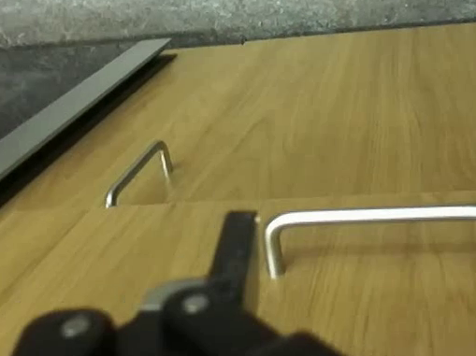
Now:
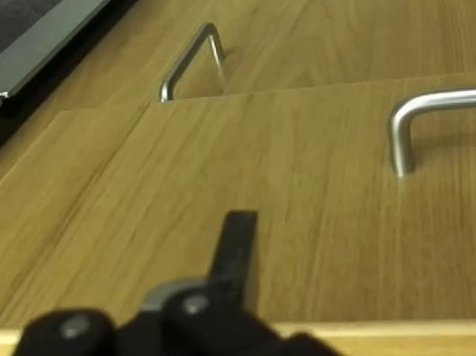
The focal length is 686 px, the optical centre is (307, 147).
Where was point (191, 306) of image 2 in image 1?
on the gripper
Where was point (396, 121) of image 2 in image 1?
[268, 233]
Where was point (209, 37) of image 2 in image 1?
[159, 152]
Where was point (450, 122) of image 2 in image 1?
[323, 236]
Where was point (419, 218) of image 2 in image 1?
[277, 310]
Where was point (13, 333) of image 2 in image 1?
out of view
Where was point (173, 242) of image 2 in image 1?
hidden
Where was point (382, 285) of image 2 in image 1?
out of view
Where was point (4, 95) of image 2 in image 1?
out of view
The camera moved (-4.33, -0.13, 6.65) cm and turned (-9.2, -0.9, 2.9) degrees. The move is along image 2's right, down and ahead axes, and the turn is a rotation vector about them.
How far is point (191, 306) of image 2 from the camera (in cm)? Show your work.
In image 1: it moves with the camera, so can't triangulate
Depth ≈ 11.4 cm
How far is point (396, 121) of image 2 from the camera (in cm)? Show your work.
In image 1: (268, 233)
Lens distortion: small
With the camera's turn undone = (268, 233) rotated by (9.2, 0.9, -2.9) degrees = (281, 124)
Parallax in x = 281 - 396 = -115 px
Pixels from centre = 281 - 307 = -26 px
Depth = (focal length × move right - pixels from centre × move ahead) / parallax = (686 × (-4.33) - (-26) × 6.65) / (-115) = (-2970.38 - (-172.9)) / (-115) = -2797.48 / (-115) = 24.3 cm
